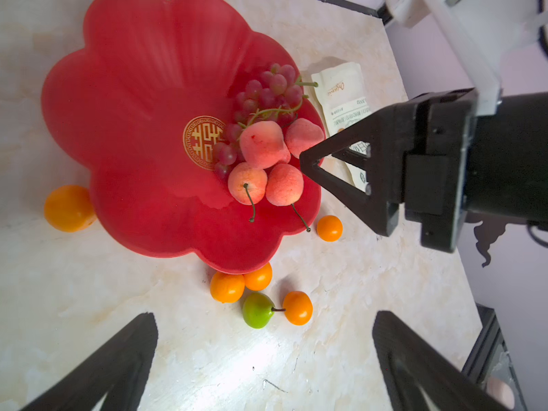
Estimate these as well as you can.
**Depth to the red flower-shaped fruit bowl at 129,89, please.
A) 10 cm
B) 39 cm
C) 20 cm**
C)

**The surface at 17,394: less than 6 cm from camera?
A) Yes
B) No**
B)

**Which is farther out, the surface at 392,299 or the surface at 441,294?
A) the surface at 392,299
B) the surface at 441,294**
B)

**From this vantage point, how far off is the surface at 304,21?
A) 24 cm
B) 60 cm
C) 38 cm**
C)

